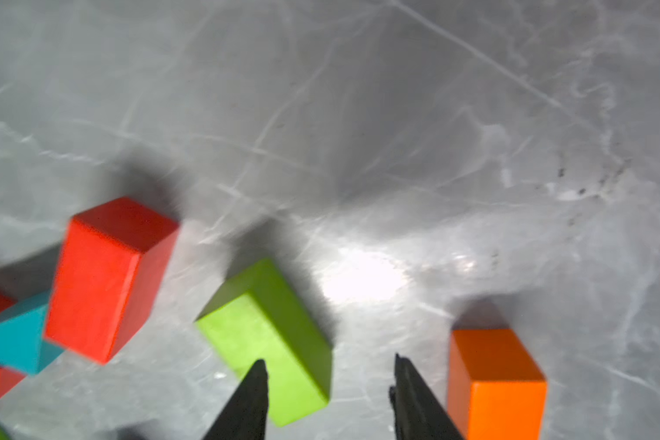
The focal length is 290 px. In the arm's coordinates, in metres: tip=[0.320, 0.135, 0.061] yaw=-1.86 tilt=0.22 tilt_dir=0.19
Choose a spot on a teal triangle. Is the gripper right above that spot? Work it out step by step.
Teal triangle: at (6, 341)
Going straight down, the gripper lands at: (329, 290)
Gap right in the image ≈ -0.142 m
Gap up in the image ≈ -0.014 m
Image right, in the arm's axes = (cos(yaw), sin(yaw)) = (cos(-1.86), sin(-1.86)) = (-0.285, -0.958)
Image up, in the arm's axes = (-sin(yaw), cos(yaw)) = (0.958, -0.285)
Move = gap right × image right + gap up × image up = -0.142 × (-0.285, -0.958) + (-0.014) × (0.958, -0.285) = (0.027, 0.140) m
New position = tip + move = (0.320, 0.135) + (0.027, 0.140) = (0.347, 0.275) m
Distance to move = √(0.027² + 0.140²) = 0.143 m
Lined up (within 0.02 m)? 0.143 ≥ 0.02, so no
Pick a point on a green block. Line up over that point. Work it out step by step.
Green block: at (256, 323)
Going straight down, the gripper lands at: (329, 290)
Gap right in the image ≈ -0.027 m
Gap up in the image ≈ 0.001 m
Image right, in the arm's axes = (cos(yaw), sin(yaw)) = (cos(-1.86), sin(-1.86)) = (-0.285, -0.958)
Image up, in the arm's axes = (-sin(yaw), cos(yaw)) = (0.958, -0.285)
Move = gap right × image right + gap up × image up = -0.027 × (-0.285, -0.958) + 0.001 × (0.958, -0.285) = (0.009, 0.026) m
New position = tip + move = (0.320, 0.135) + (0.009, 0.026) = (0.329, 0.161) m
Distance to move = √(0.009² + 0.026²) = 0.028 m
Lined up before moving (within 0.02 m)? 0.028 ≥ 0.02, so no
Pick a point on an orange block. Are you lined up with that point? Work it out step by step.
Orange block: at (497, 379)
Going straight down, the gripper lands at: (329, 290)
Gap right in the image ≈ 0.071 m
Gap up in the image ≈ -0.020 m
Image right, in the arm's axes = (cos(yaw), sin(yaw)) = (cos(-1.86), sin(-1.86)) = (-0.285, -0.958)
Image up, in the arm's axes = (-sin(yaw), cos(yaw)) = (0.958, -0.285)
Move = gap right × image right + gap up × image up = 0.071 × (-0.285, -0.958) + (-0.020) × (0.958, -0.285) = (-0.039, -0.062) m
New position = tip + move = (0.320, 0.135) + (-0.039, -0.062) = (0.281, 0.073) m
Distance to move = √((-0.039)² + (-0.062)²) = 0.073 m
Lined up (within 0.02 m)? 0.073 ≥ 0.02, so no
